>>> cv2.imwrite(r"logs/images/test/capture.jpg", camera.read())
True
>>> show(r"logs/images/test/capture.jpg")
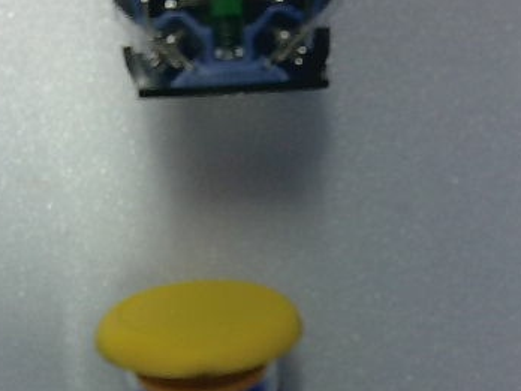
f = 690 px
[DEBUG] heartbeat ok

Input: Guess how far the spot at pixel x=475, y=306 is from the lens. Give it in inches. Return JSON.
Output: {"value_in": 6.2}
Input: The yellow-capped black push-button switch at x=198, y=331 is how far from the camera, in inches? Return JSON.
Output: {"value_in": 5.0}
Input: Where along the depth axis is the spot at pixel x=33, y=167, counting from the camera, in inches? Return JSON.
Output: {"value_in": 5.7}
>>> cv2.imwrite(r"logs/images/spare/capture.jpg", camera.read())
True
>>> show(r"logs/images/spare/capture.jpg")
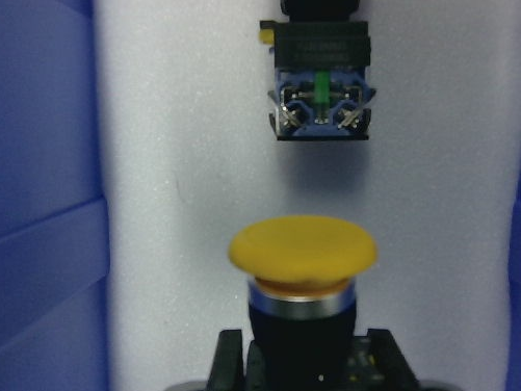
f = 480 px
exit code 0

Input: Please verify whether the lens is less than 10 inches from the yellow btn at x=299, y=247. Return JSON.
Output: {"value": true}
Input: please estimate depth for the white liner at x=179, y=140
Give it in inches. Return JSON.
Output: {"value_in": 7.8}
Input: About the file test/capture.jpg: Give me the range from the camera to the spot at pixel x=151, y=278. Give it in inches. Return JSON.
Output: {"value_in": 5.9}
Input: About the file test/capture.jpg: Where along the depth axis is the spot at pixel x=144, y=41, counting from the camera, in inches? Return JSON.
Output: {"value_in": 4.5}
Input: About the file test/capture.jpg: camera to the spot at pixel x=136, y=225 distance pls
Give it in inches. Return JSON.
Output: {"value_in": 5.8}
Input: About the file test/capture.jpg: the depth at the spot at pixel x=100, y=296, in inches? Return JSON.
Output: {"value_in": 5.8}
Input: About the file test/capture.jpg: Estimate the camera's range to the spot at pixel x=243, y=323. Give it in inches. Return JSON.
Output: {"value_in": 5.1}
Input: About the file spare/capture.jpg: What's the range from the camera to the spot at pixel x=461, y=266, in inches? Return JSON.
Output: {"value_in": 7.8}
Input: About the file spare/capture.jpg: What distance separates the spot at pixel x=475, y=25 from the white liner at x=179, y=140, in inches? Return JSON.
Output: {"value_in": 4.9}
